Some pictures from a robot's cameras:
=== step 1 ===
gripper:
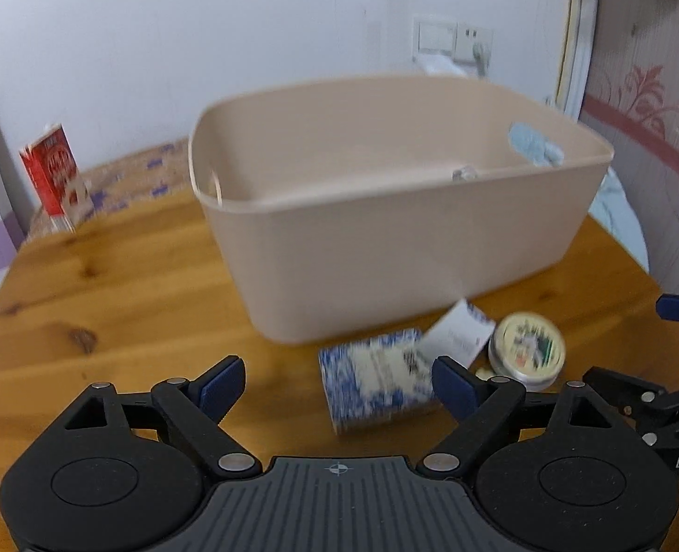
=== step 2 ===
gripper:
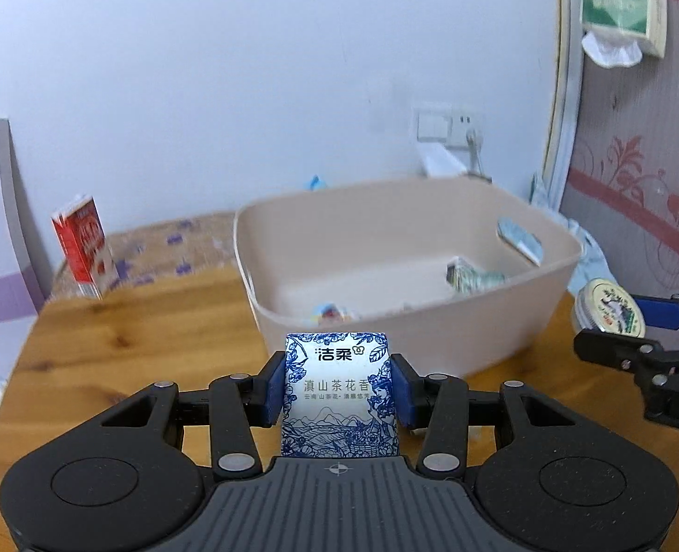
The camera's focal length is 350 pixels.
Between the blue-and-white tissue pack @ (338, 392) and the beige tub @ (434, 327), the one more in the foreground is the blue-and-white tissue pack.
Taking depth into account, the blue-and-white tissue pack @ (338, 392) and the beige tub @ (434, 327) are 10.4 centimetres apart.
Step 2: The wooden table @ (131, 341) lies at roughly 33.4 centimetres from the camera.
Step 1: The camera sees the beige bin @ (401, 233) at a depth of 16.2 centimetres.
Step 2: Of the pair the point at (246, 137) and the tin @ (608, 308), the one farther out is the point at (246, 137).
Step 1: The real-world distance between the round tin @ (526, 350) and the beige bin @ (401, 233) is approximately 11.6 centimetres.
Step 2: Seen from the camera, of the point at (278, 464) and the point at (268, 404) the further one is the point at (268, 404).
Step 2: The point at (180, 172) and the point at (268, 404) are 56.9 centimetres apart.
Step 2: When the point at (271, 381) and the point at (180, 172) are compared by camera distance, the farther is the point at (180, 172).
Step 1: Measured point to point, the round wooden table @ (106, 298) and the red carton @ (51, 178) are 19.0 centimetres apart.
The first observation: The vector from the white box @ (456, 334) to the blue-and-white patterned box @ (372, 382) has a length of 5.9 centimetres.
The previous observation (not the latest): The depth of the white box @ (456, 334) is 19.8 centimetres.
